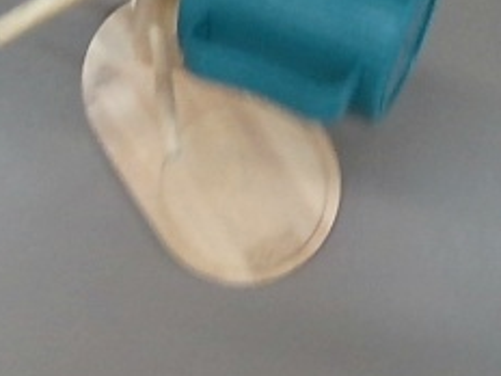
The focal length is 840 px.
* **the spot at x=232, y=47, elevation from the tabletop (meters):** 0.241
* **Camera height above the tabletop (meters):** 0.598
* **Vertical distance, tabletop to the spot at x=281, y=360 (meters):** 0.000
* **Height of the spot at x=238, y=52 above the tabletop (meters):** 0.241
